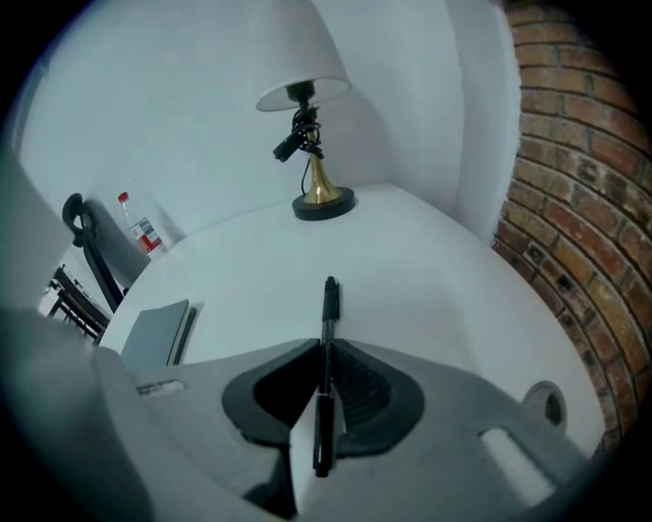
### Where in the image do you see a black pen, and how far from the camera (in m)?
x=329, y=305, 0.134 m

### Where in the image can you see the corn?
corn not found

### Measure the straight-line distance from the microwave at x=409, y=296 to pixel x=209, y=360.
no microwave in this image

